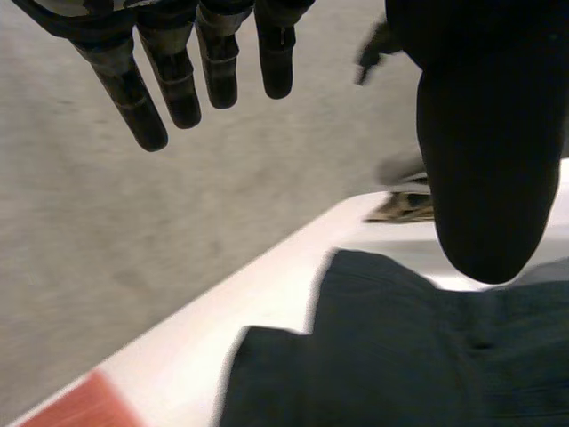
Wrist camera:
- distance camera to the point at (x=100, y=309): 60.6 cm
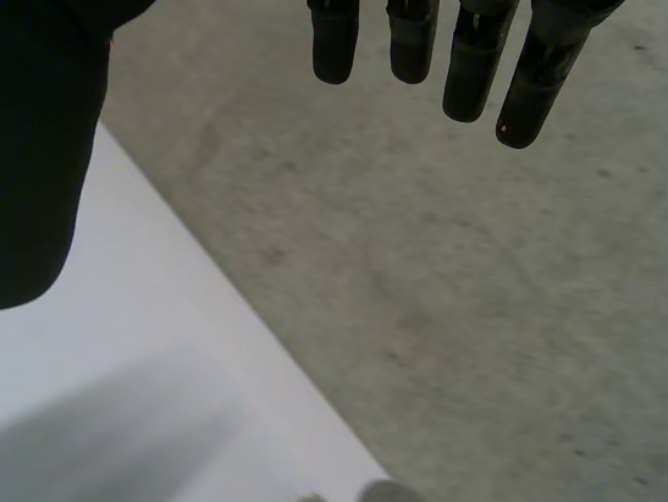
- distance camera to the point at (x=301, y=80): 63.5 cm
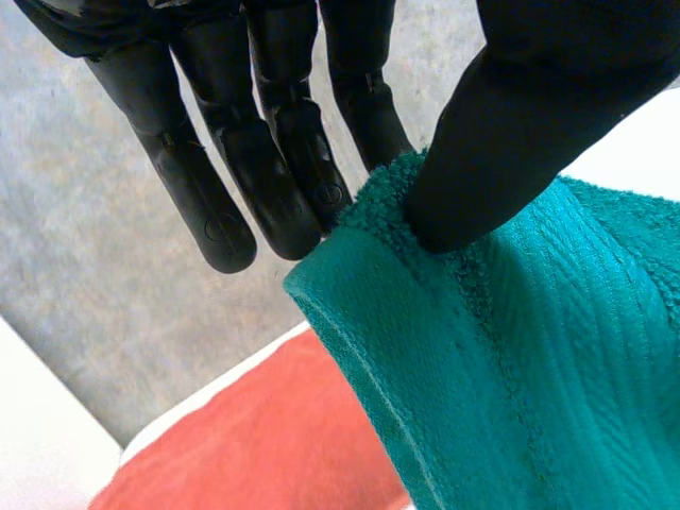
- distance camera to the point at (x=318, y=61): 66.5 cm
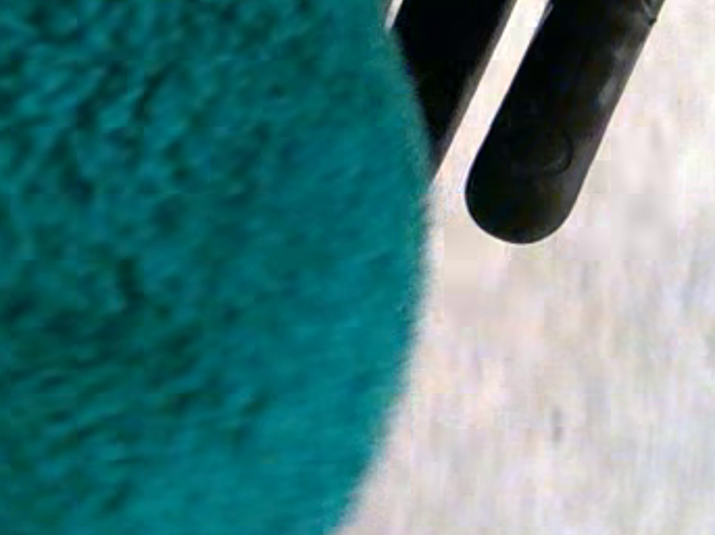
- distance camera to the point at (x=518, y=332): 49.7 cm
